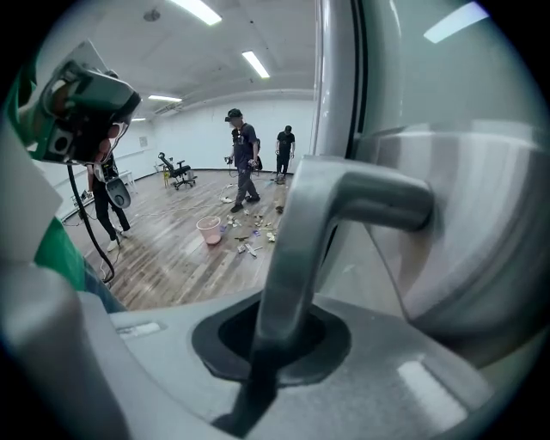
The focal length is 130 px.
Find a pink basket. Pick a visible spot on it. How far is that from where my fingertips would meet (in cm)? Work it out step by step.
Where the fingertips would meet: at (267, 282), depth ≈ 10.7 cm
Pink basket: at (210, 229), depth ≈ 130.0 cm
Ahead = object depth - fingertip depth = 130.0 - 10.7 = 119.3 cm
Right of the fingertips ≈ -69.6 cm
Down from the fingertips ≈ 3.9 cm
Total distance = √(ahead² + right² + down²) = √(119.3² + (-69.6)² + 3.9²) = 138.2 cm
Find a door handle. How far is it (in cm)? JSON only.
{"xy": [344, 206], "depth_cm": 4.5}
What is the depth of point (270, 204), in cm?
228.8
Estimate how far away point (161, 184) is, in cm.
365.0
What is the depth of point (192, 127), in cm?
358.5
